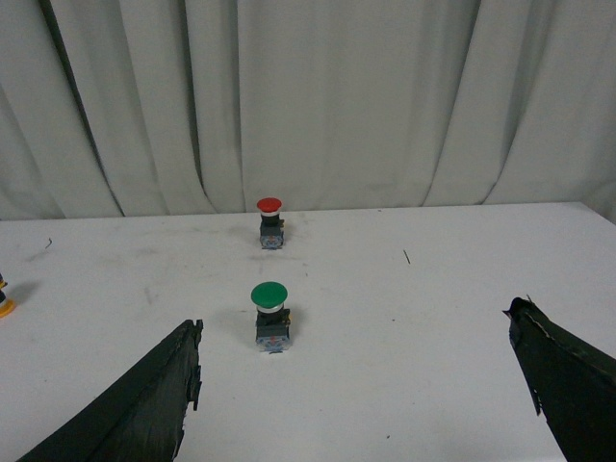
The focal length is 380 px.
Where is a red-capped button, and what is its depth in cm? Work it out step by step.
Position in the image: (270, 204)
Edges: (257, 205), (281, 205)
Span in pixels = 281 - 257 = 24 px
Physical span: about 3.6 cm
Depth = focal length * physical span / span in pixels = 380 * 3.6 / 24 = 57.0 cm
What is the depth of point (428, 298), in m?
0.504
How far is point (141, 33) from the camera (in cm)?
52.0
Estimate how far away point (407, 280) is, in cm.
53.9
